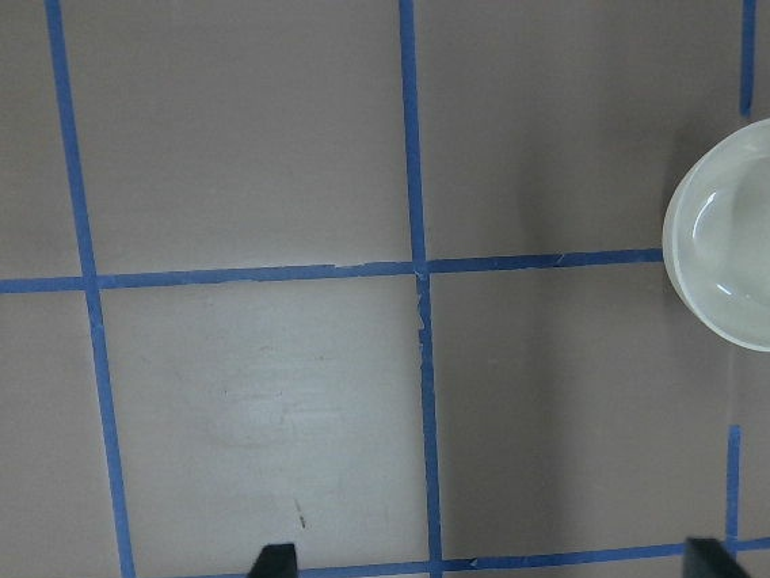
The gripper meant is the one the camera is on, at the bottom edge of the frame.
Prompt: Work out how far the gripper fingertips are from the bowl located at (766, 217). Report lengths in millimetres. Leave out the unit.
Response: 411

